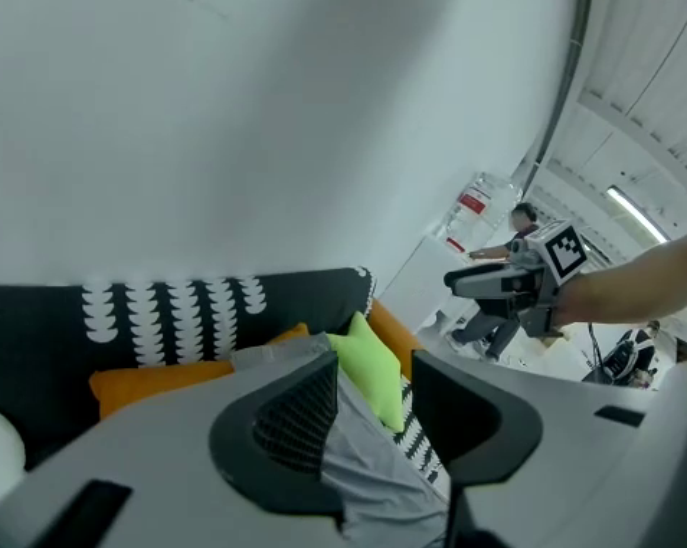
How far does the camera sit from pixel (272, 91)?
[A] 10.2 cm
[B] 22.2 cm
B
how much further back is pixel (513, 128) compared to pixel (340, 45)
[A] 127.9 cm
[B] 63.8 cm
B
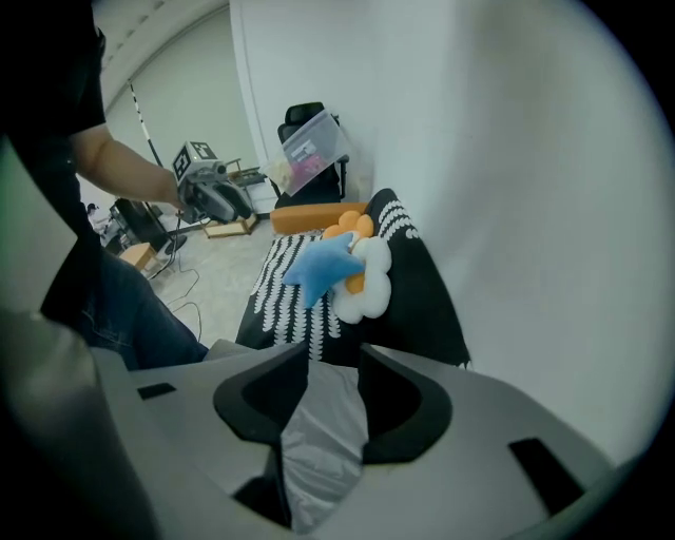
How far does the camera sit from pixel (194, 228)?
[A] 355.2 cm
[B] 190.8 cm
B
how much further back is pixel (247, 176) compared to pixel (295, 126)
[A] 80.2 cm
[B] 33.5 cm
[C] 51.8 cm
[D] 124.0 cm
C
